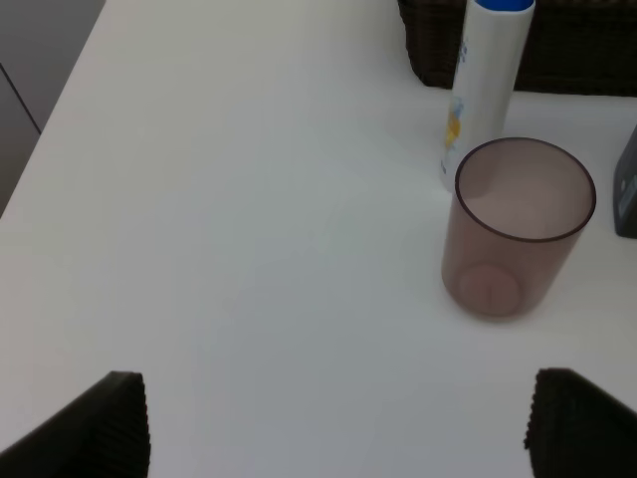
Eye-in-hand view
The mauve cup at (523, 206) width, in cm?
I'd put it at 6.1 centimeters.
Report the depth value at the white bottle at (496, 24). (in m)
Close to 0.312 meters.
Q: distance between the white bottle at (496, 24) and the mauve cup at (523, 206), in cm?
Somewhere around 10.1 centimeters.
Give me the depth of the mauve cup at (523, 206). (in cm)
34.8 centimeters.
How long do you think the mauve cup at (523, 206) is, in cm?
Around 9.9 centimeters, longest side.
